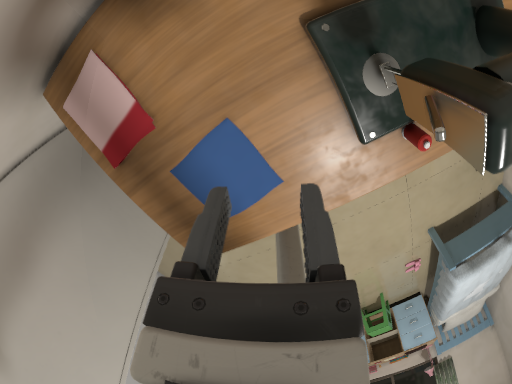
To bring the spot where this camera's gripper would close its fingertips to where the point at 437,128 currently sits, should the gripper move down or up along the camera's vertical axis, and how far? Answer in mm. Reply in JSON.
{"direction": "up", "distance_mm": 38}

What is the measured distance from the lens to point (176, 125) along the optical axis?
1.010 ft

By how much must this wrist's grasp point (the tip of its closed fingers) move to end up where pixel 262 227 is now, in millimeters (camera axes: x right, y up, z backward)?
(8, -67, -299)

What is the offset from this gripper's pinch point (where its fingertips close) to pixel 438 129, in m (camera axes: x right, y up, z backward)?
(0.097, 0.037, 0.037)

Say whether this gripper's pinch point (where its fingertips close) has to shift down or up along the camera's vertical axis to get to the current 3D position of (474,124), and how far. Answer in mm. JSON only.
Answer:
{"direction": "up", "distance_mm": 42}

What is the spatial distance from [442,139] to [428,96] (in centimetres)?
4.6

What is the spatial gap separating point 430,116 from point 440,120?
10mm

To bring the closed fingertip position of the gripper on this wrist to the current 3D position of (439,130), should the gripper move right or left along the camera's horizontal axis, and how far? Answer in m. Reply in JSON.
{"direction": "right", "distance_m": 0.098}

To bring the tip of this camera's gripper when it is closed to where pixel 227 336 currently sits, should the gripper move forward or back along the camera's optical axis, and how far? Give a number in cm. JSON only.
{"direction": "back", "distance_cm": 7.6}

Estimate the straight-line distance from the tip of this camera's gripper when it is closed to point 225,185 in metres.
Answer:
0.247

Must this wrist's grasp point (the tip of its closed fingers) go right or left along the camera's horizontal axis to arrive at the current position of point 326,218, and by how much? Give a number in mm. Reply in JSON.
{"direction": "right", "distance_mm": 27}

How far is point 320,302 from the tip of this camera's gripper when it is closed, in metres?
0.078

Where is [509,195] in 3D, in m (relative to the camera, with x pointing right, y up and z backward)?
(2.268, -0.031, -1.062)

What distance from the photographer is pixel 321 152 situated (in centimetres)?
32.9

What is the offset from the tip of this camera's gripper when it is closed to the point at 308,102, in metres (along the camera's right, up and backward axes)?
(0.067, 0.125, -0.154)

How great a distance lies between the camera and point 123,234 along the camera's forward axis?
25.50 inches

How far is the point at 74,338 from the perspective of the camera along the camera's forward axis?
34.1cm

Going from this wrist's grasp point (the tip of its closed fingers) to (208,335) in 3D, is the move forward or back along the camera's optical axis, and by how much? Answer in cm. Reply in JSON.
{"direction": "back", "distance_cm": 7.6}

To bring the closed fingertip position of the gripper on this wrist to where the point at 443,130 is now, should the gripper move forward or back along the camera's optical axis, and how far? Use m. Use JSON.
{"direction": "back", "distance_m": 0.039}
